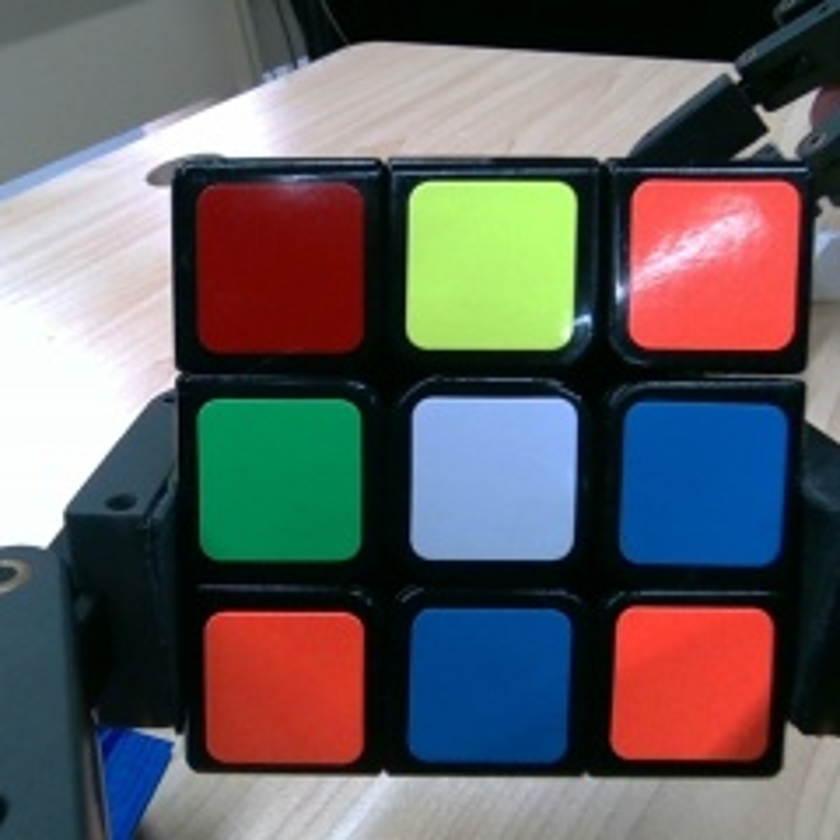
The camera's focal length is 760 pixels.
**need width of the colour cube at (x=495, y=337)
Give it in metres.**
About 0.060 m, judging by the image.

